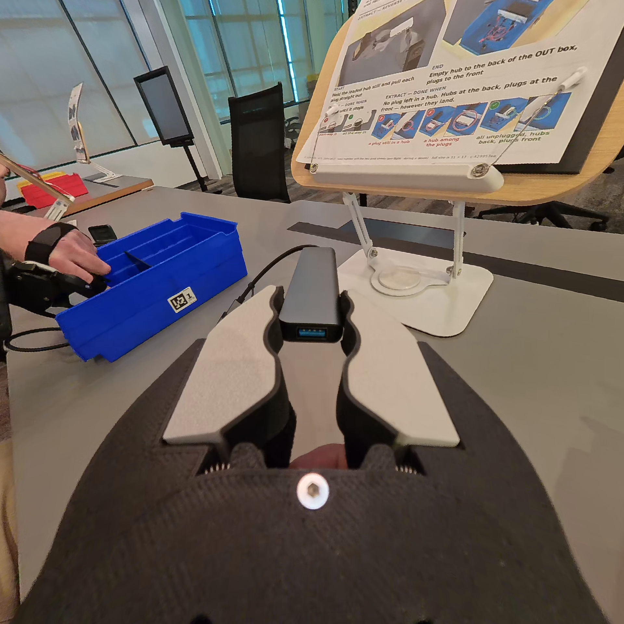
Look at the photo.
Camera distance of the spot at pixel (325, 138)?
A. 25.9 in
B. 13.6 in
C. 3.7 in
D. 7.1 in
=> B.
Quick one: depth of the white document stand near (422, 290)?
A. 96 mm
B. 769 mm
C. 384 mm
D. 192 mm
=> C.
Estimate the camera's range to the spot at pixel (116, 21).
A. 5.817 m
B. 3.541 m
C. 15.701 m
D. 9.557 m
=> B.
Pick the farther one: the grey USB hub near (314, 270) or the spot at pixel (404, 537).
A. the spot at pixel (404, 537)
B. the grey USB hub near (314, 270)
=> B.
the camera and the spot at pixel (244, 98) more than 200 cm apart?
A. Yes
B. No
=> B.
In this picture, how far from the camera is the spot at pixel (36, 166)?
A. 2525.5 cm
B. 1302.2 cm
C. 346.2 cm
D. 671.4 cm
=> C.
